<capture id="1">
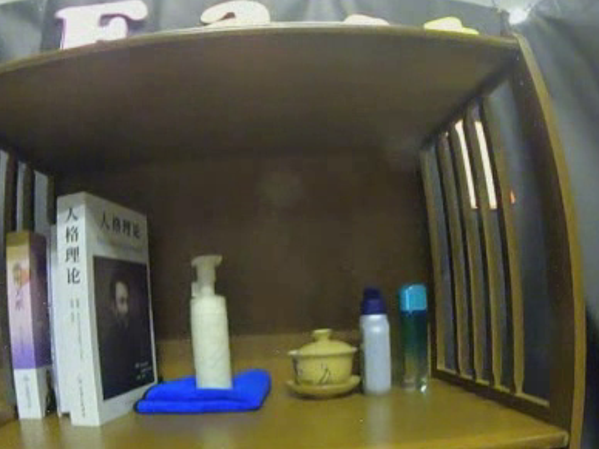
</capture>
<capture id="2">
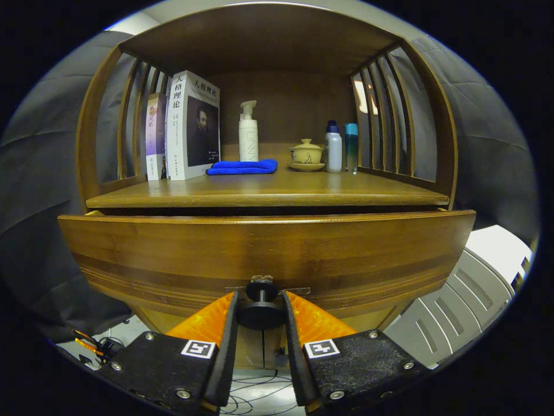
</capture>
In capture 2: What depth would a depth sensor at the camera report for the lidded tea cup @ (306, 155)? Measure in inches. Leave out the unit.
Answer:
15.4
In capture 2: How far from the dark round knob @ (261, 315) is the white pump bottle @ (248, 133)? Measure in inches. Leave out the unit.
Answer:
15.7
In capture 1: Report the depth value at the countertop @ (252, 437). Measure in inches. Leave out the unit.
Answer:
15.2
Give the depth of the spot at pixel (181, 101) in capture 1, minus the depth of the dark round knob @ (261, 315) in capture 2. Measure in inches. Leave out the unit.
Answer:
16.2
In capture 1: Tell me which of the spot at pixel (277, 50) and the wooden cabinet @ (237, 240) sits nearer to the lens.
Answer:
spot at pixel (277, 50)
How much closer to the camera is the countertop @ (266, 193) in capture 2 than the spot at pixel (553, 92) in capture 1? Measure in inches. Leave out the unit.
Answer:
44.3
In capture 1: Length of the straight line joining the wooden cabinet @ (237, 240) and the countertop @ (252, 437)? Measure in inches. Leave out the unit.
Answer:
14.7
